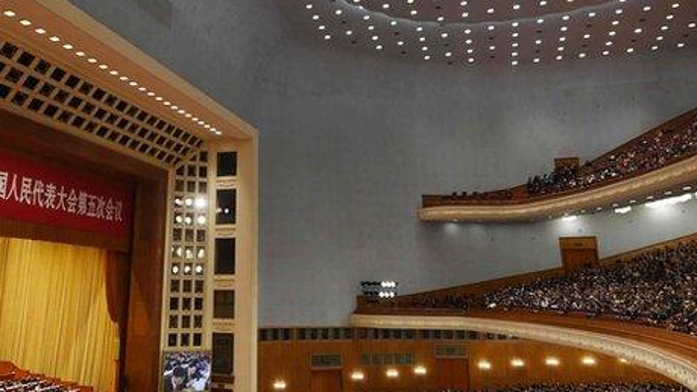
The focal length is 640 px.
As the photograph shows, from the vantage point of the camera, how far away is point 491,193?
25151mm

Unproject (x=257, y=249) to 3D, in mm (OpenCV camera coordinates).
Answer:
(-3009, 1660, 20540)

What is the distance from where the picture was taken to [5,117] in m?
12.5

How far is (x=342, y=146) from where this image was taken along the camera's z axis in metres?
23.6

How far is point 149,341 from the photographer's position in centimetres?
1772

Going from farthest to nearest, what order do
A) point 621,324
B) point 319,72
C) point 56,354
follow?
1. point 319,72
2. point 56,354
3. point 621,324

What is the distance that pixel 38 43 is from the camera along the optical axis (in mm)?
11452

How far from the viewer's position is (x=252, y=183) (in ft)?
64.8

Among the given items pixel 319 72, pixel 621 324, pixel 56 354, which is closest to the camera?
pixel 621 324

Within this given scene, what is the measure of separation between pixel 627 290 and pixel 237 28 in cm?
1369

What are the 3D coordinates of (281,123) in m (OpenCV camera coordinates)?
(-2.42, -2.55, 22.15)

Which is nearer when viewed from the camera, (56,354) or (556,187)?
(56,354)

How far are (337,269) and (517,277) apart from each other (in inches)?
292

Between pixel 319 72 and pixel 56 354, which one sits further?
pixel 319 72

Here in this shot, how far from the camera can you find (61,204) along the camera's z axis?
15.0 metres

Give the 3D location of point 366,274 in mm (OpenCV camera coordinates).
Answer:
(450, 2641, 23505)

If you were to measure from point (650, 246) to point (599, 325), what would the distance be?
10.9 m

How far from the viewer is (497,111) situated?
2651cm

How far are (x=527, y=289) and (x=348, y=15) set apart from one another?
464 inches

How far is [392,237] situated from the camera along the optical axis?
79.4 feet

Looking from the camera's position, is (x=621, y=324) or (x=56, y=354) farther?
(x=56, y=354)

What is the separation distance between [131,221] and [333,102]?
8955 millimetres

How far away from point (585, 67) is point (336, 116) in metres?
10.2
